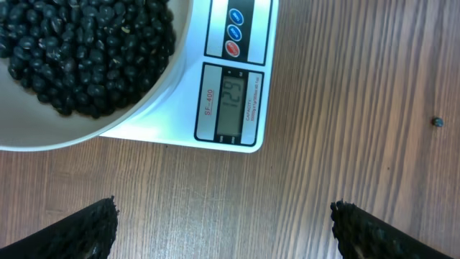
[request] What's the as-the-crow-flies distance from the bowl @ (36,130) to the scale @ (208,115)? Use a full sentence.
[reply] As the crow flies, the bowl @ (36,130) to the scale @ (208,115) is 11.8 cm.
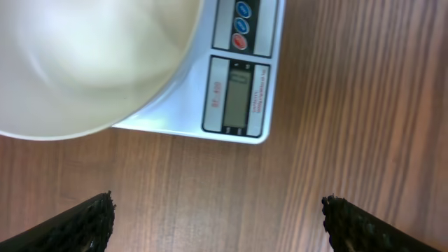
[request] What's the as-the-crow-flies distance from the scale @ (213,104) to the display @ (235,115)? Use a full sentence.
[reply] As the crow flies, the scale @ (213,104) to the display @ (235,115) is 2.2 cm.
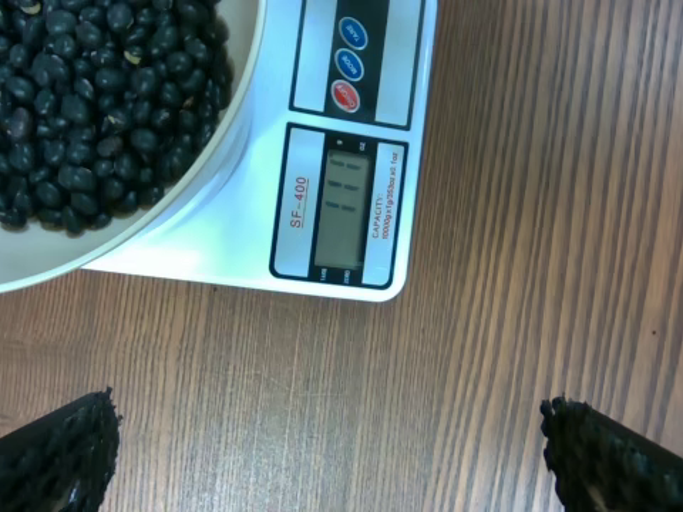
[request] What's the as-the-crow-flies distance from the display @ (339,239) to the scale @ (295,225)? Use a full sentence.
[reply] As the crow flies, the display @ (339,239) to the scale @ (295,225) is 2.0 cm.
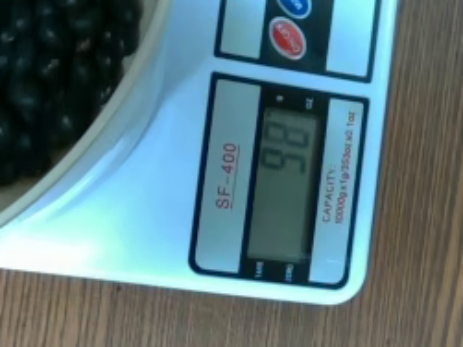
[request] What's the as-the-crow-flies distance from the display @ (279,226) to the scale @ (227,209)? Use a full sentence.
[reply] As the crow flies, the display @ (279,226) to the scale @ (227,209) is 1.8 cm.
